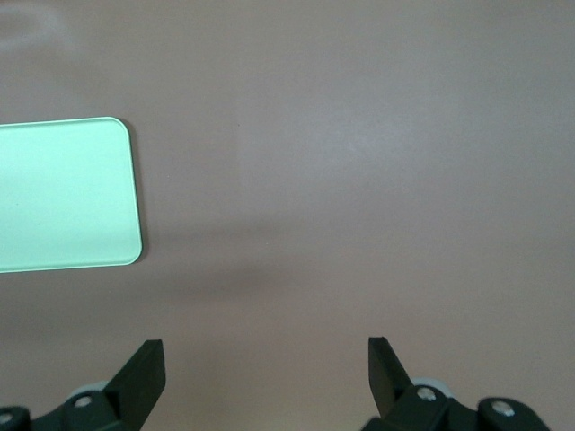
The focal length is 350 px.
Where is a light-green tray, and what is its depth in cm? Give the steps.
Location: (68, 204)
Edges: (62, 121), (71, 267)
Size in the image = sqrt((71 - 62)^2 + (267 - 121)^2) = 146 px
True size: about 26.6 cm
Depth = focal length * true size / size in the image = 350 * 26.6 / 146 = 63.8 cm
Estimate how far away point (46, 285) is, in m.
0.656
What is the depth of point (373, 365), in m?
0.147
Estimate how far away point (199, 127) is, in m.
0.615
